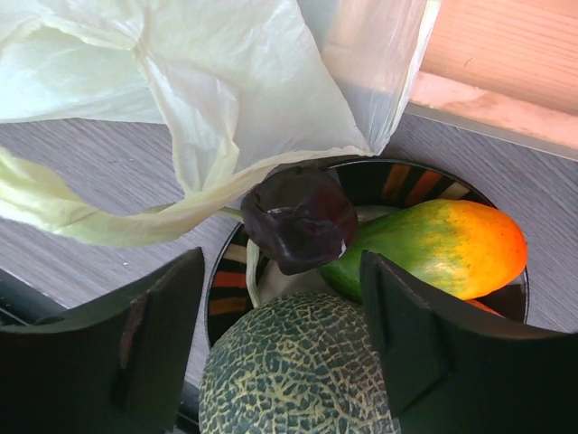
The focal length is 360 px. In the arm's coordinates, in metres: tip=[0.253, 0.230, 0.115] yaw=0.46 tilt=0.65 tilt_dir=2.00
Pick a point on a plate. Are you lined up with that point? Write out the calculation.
Plate: at (226, 280)
Where the gripper would land if lowered straight down: (283, 245)
Offset right in the image: about -0.037 m
Offset up in the image: about -0.041 m
Image right, in the arm's axes = (cos(yaw), sin(yaw)) = (cos(0.46), sin(0.46)) = (0.896, 0.444)
Image up, in the arm's axes = (-sin(yaw), cos(yaw)) = (-0.444, 0.896)
Move = offset right * image right + offset up * image up = -0.037 * (0.896, 0.444) + (-0.041) * (-0.444, 0.896) = (-0.015, -0.053) m
New position = tip + move = (0.253, 0.230) + (-0.015, -0.053) = (0.238, 0.177) m
Distance to move = sqrt((-0.015)^2 + (-0.053)^2) = 0.055 m
Lined up (within 0.02 m)? 0.055 >= 0.02, so no
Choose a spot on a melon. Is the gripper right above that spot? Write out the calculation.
Melon: at (299, 370)
Where the gripper would land if lowered straight down: (283, 245)
Offset right in the image: about 0.007 m
Offset up in the image: about -0.049 m
Image right, in the arm's axes = (cos(yaw), sin(yaw)) = (cos(0.46), sin(0.46)) = (0.896, 0.444)
Image up, in the arm's axes = (-sin(yaw), cos(yaw)) = (-0.444, 0.896)
Move = offset right * image right + offset up * image up = 0.007 * (0.896, 0.444) + (-0.049) * (-0.444, 0.896) = (0.028, -0.041) m
New position = tip + move = (0.253, 0.230) + (0.028, -0.041) = (0.281, 0.189) m
Distance to move = sqrt(0.028^2 + (-0.041)^2) = 0.050 m
Lined up (within 0.02 m)? 0.050 >= 0.02, so no
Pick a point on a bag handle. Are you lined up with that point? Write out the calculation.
Bag handle: at (108, 221)
Where the gripper would land if lowered straight down: (283, 245)
Offset right in the image: about -0.046 m
Offset up in the image: about 0.028 m
Image right, in the arm's axes = (cos(yaw), sin(yaw)) = (cos(0.46), sin(0.46)) = (0.896, 0.444)
Image up, in the arm's axes = (-sin(yaw), cos(yaw)) = (-0.444, 0.896)
Move = offset right * image right + offset up * image up = -0.046 * (0.896, 0.444) + 0.028 * (-0.444, 0.896) = (-0.054, 0.005) m
New position = tip + move = (0.253, 0.230) + (-0.054, 0.005) = (0.199, 0.235) m
Distance to move = sqrt((-0.054)^2 + 0.005^2) = 0.054 m
Lined up (within 0.02 m)? 0.054 >= 0.02, so no
